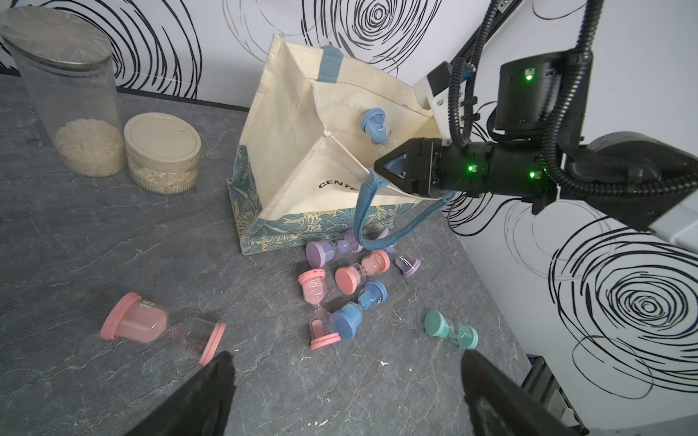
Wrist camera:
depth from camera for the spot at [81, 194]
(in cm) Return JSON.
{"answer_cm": 29.7}
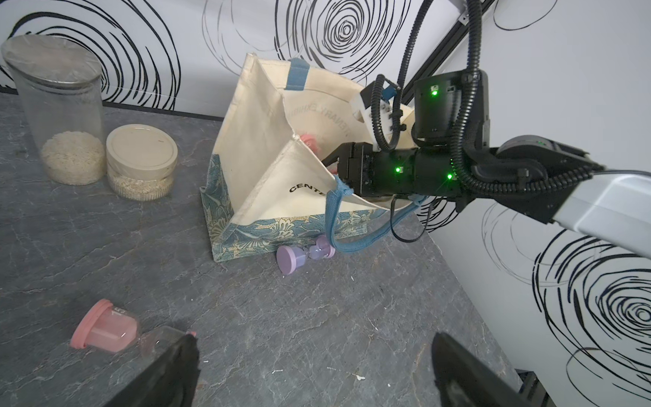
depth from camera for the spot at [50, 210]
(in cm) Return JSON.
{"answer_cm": 28.9}
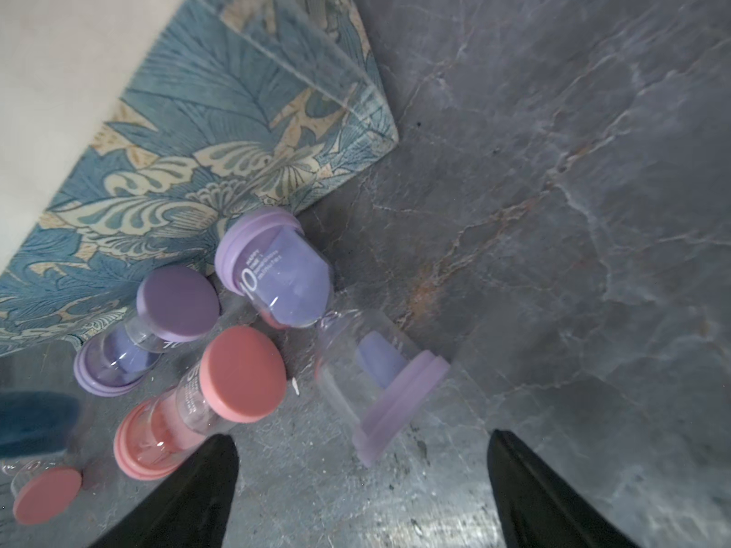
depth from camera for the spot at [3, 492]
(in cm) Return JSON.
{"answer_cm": 41.5}
